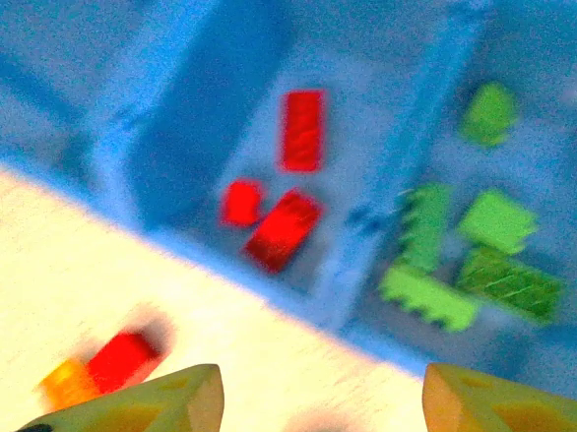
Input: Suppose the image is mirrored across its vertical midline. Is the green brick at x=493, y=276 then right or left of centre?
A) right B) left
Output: B
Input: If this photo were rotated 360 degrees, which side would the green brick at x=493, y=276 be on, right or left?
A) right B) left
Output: A
